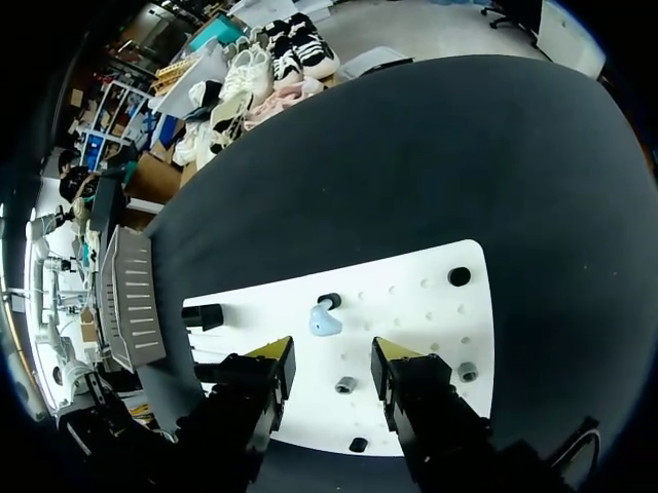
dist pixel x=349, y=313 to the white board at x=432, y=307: 5.3 cm
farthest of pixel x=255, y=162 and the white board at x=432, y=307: pixel x=255, y=162
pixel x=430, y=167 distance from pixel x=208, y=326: 21.2 cm
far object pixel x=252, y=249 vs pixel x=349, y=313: pixel x=252, y=249
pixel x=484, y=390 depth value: 9.7 cm
